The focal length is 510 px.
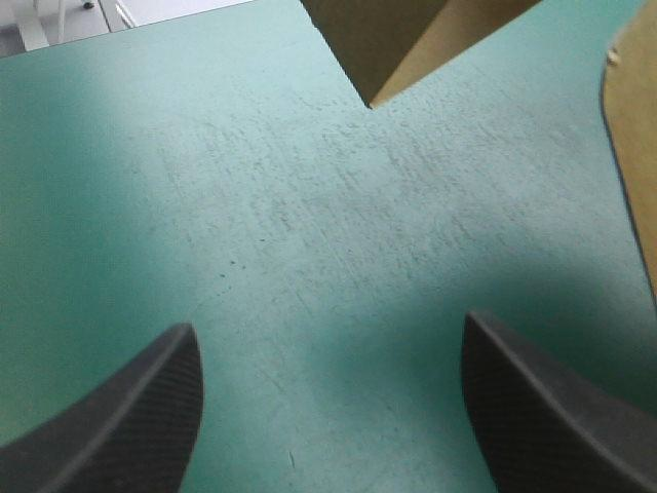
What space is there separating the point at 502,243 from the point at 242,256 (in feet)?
0.66

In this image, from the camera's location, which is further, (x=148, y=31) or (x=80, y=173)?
(x=148, y=31)

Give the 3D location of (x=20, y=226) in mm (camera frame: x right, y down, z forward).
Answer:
(-255, 4, 429)

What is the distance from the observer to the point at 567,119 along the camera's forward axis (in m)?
0.49

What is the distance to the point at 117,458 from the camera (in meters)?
0.08

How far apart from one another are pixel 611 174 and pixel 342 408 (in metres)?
0.31

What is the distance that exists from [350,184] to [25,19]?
243.1cm

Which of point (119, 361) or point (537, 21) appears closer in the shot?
point (119, 361)

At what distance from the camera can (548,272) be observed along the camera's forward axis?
14.59 inches

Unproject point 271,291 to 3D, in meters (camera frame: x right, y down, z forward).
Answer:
(-0.039, 0.051, 0.371)

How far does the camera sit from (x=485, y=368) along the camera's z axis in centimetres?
10.4

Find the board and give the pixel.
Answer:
(411, 46)

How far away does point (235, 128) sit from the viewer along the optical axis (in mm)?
509

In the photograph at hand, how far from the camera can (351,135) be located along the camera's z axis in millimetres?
493

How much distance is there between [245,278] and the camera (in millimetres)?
380

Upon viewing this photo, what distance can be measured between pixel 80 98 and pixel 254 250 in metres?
0.31

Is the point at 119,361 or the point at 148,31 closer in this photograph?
the point at 119,361

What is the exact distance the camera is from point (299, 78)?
0.57 metres
